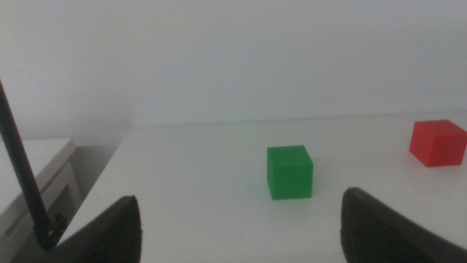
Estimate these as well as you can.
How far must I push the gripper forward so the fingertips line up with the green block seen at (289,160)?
Approx. 10.7 in.
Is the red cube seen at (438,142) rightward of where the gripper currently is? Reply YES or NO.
YES.
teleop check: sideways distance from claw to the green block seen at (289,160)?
Right by 2.6 in.
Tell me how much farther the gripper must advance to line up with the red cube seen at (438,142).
Approx. 12.7 in.
